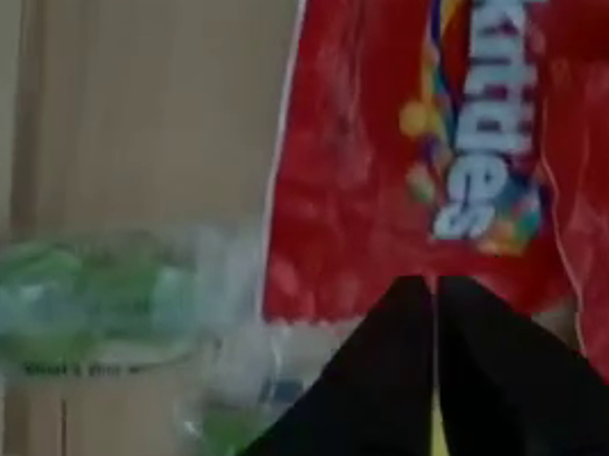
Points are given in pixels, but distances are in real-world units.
Report the point-to-point distance between the spot at (x=160, y=411) and the spot at (x=245, y=363).
2.1 cm

Between the spot at (x=578, y=238) and the spot at (x=245, y=363), which is nearer the lens?
The spot at (x=578, y=238)

Let me know the depth of the spot at (x=160, y=411).
15.6 cm

How far is the spot at (x=569, y=153) away from the spot at (x=76, y=35)?
8.5 cm

